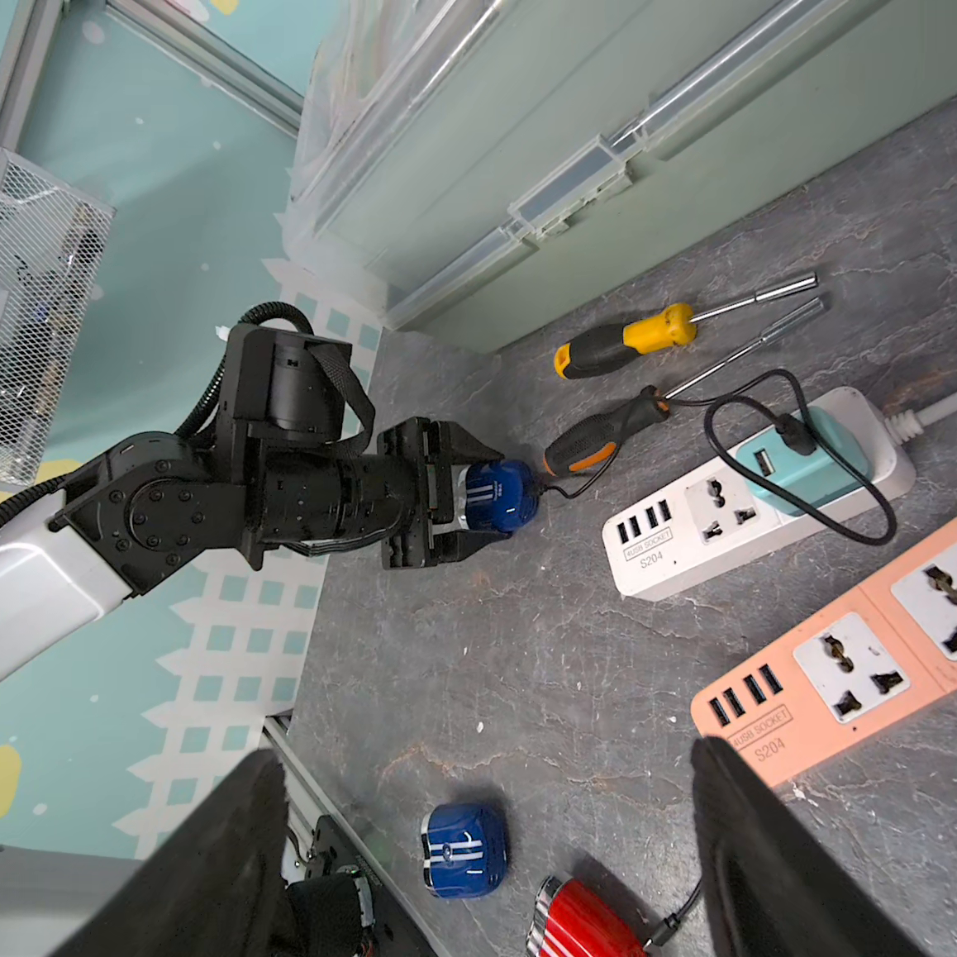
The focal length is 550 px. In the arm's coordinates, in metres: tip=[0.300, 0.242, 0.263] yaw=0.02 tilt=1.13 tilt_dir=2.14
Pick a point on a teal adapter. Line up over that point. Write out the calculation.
Teal adapter: at (811, 477)
Spot straight below the gripper: (901, 768)
Gap right in the picture ≈ 0.013 m, after correcting for the viewing angle (in raw pixels, the point is left of the landing spot)
Gap up in the picture ≈ 0.106 m
Picture right, in the arm's axes = (cos(yaw), sin(yaw)) = (cos(0.02), sin(0.02)) = (1.000, 0.020)
Picture up, in the arm's axes = (-sin(yaw), cos(yaw)) = (-0.020, 1.000)
Move = gap right × picture right + gap up × picture up = 0.013 × (1.000, 0.020) + 0.106 × (-0.020, 1.000) = (0.011, 0.106) m
Target = tip + move = (0.300, 0.242) + (0.011, 0.106) = (0.311, 0.348) m
Length of the move = √(0.011² + 0.106²) = 0.107 m
Lined up before moving (within 0.02 m)? 0.107 ≥ 0.02, so no
